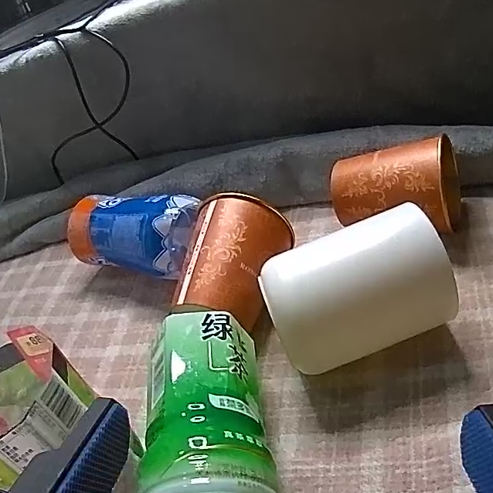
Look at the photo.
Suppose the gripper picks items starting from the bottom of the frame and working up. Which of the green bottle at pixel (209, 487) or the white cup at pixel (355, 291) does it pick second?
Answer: The white cup
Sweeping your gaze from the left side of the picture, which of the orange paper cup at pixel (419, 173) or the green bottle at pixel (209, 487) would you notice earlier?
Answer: The green bottle
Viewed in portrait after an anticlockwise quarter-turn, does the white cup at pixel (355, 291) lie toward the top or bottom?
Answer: Top
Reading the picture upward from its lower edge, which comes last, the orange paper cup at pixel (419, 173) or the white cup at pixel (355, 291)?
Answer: The orange paper cup
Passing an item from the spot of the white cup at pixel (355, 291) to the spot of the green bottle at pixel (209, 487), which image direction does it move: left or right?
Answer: Left
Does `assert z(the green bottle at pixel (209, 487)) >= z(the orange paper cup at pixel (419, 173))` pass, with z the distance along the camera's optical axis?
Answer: No
